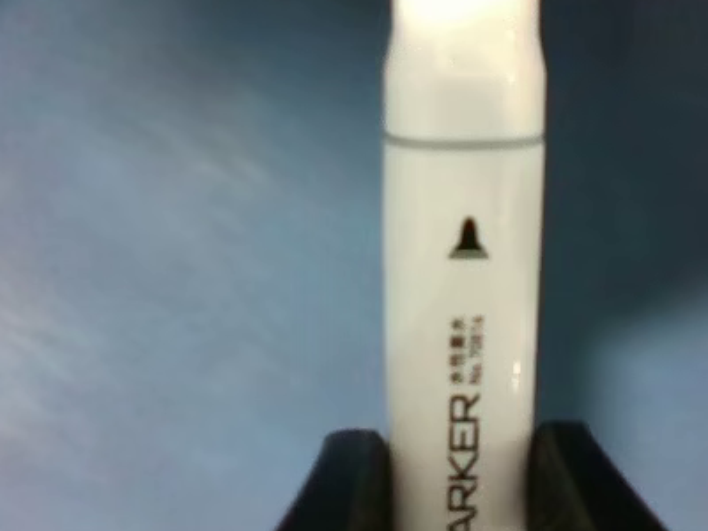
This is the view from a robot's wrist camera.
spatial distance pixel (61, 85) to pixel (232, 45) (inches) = 1
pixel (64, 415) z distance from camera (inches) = 7
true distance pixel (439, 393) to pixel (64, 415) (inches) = 3
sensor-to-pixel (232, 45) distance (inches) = 5
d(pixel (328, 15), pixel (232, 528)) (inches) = 3
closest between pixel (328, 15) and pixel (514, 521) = pixel (514, 521)
